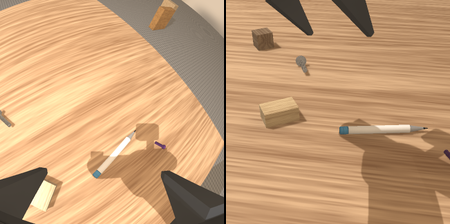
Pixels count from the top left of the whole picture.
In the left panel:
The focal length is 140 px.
Tell me the distance from the viewpoint to the block near (44, 195).
1: 7.8 cm
2: 11.8 cm
3: 17.9 cm
4: 27.1 cm
3
Camera distance of the pen near (113, 156)?
1: 45.7 cm
2: 24.3 cm
2
Tell me the distance from the viewpoint to the bolt near (160, 145).
1: 4.1 cm
2: 7.8 cm
3: 14.7 cm
4: 27.8 cm
4
how far is it the surface at (23, 171) to the pen near (113, 156)
1: 9.7 cm
2: 16.2 cm
2
distance from the block near (44, 195) to the bolt near (160, 145)?
1: 12.0 cm
2: 46.1 cm
3: 6.2 cm
4: 23.6 cm
4
Need the closer of the surface at (186, 115) and the surface at (208, 57) to the camera.
1: the surface at (208, 57)
2: the surface at (186, 115)
2
